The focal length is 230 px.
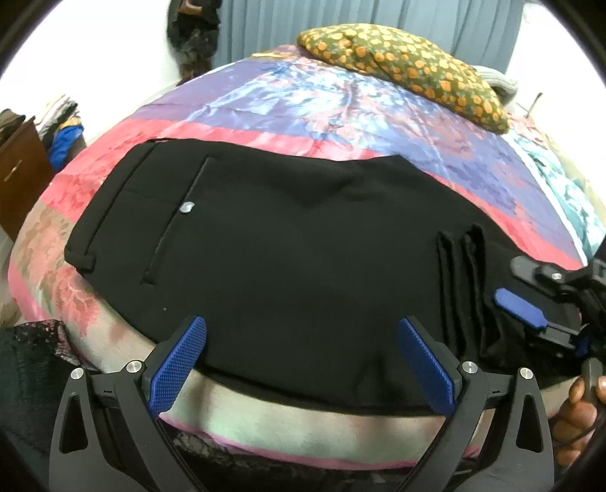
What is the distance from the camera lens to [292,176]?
195 mm

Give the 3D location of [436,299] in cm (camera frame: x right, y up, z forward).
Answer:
(10.0, -3.6, 14.6)

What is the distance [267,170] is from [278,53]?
105.0 cm

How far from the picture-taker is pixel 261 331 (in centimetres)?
12.2

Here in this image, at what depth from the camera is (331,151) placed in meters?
0.284

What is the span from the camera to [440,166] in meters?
0.319

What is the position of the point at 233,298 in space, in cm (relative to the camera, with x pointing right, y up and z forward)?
(-3.9, -2.9, 13.1)

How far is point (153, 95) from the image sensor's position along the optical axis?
1.418 meters

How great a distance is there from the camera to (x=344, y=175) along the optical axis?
8.07 inches

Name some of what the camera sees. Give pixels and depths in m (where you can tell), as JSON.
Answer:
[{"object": "brown wooden cabinet", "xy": [19, 173]}, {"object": "leg hems", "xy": [461, 271], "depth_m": 0.162}, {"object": "grey button", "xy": [186, 207], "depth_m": 0.154}]

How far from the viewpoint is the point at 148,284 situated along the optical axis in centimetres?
12.7

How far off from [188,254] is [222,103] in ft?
1.166

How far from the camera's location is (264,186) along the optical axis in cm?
18.3

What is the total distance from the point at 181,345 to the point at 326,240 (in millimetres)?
116

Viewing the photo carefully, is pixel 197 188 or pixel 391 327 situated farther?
pixel 197 188

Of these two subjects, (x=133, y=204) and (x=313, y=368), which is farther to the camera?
(x=133, y=204)

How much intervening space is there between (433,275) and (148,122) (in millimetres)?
471

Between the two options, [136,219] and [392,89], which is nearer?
[136,219]
